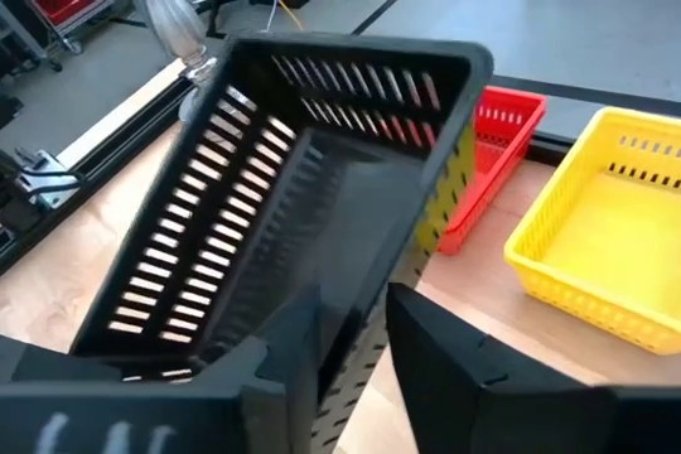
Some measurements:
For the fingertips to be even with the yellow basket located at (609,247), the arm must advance 0.180 metres.
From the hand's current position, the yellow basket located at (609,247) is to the right.
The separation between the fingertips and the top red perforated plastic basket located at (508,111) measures 0.317 metres.
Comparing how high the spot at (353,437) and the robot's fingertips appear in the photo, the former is lower.
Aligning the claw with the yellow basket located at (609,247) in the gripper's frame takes 0.208 metres to the right and 0.060 metres down.
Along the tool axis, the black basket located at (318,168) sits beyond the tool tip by 0.085 metres.
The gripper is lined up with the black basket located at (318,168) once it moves 0.008 metres to the left and 0.018 metres up.
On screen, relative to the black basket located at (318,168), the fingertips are lower.
